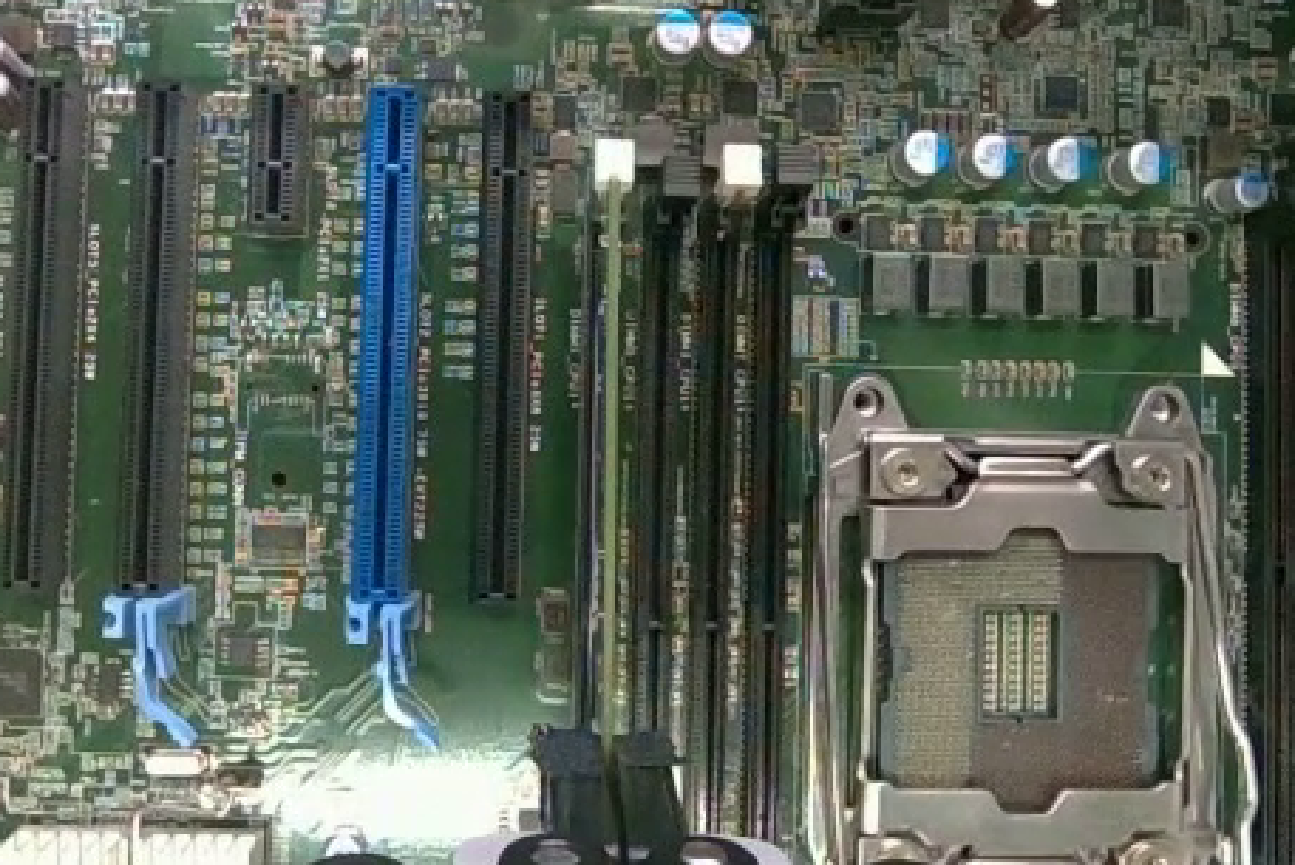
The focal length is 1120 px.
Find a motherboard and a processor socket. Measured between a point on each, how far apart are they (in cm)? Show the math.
Motherboard: at (392, 330), depth ≈ 20.1 cm
Processor socket: at (1041, 735), depth ≈ 20.4 cm
Gap in the image plane ≈ 14.0 cm
Depth gap = 20.4 - 20.1 = 0.3 cm
Distance = √(gap in the image plane² + depth gap²) = √(14.0² + 0.3²) = 14.0 cm
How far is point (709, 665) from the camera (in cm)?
20.3
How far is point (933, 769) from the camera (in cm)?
20.2
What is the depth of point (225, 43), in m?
0.207
